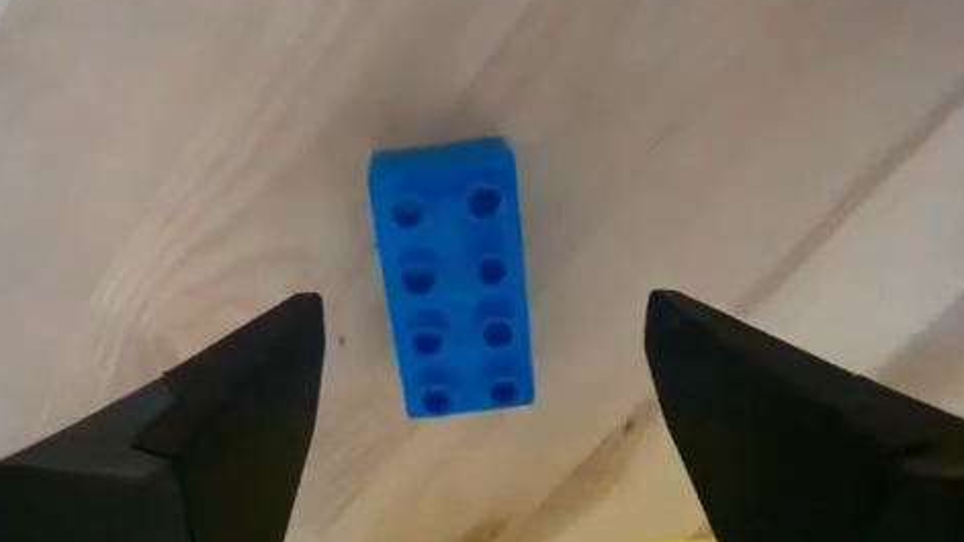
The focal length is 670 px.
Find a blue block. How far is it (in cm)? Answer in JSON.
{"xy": [453, 277], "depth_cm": 14.4}
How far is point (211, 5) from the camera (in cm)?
14.2
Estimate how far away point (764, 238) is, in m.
0.166
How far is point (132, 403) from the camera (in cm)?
7.0
